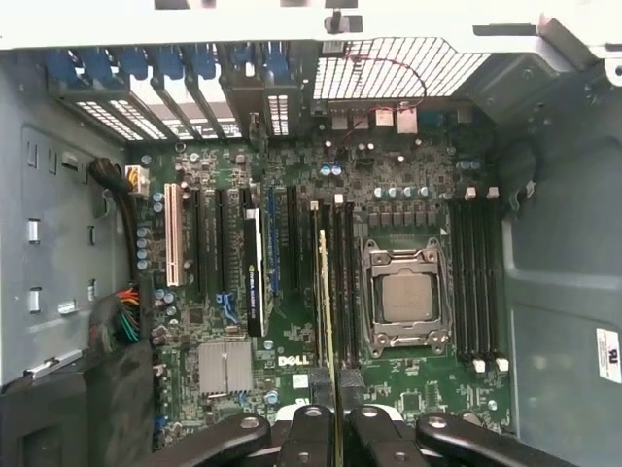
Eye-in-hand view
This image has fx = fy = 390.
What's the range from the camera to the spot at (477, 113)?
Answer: Approx. 0.347 meters
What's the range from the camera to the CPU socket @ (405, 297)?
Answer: Approx. 0.332 meters
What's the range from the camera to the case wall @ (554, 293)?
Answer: Approx. 0.281 meters
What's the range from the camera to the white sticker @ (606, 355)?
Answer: Approx. 0.234 meters
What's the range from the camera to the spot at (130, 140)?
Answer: Approx. 0.322 meters
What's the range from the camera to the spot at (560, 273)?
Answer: Approx. 0.277 meters
